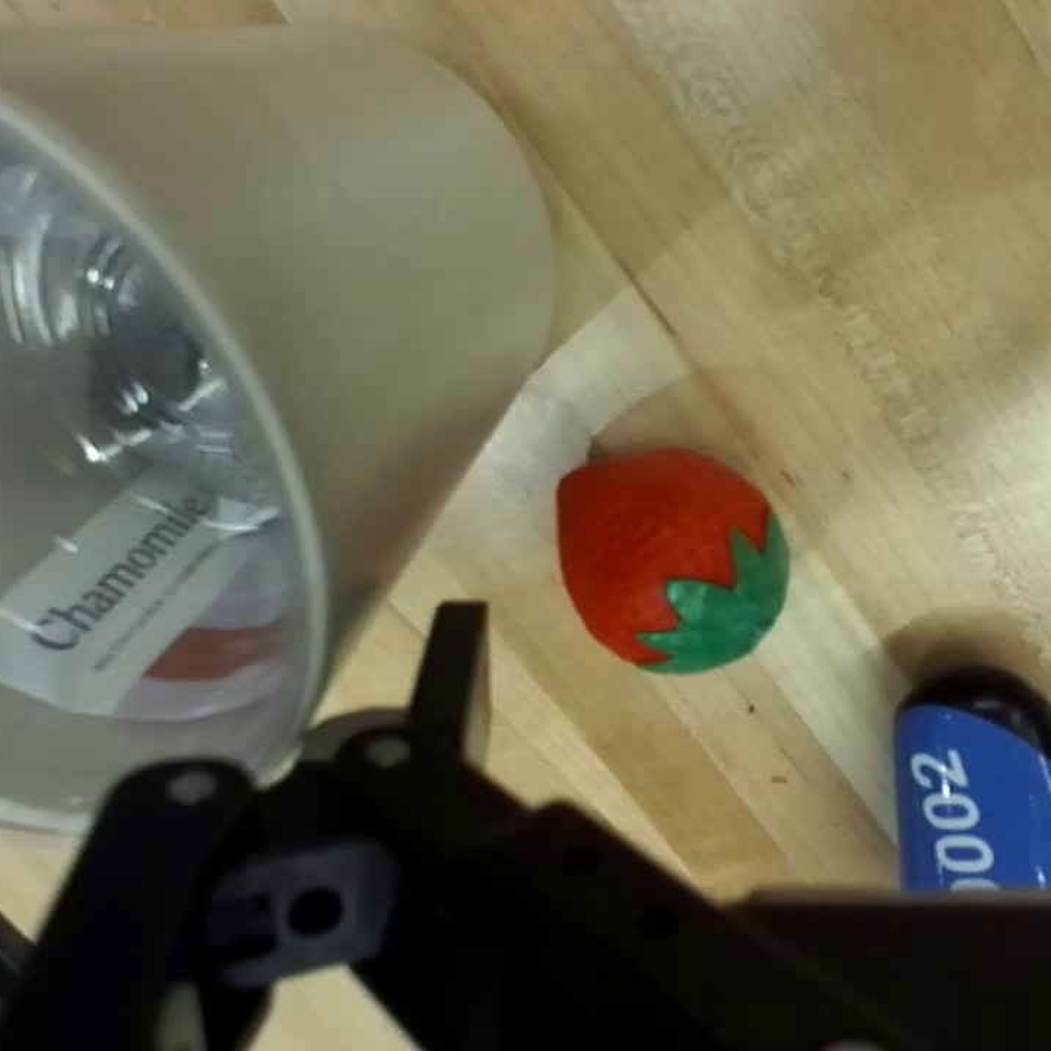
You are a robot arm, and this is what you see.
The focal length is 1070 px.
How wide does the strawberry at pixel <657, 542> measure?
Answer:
About 4.4 centimetres.
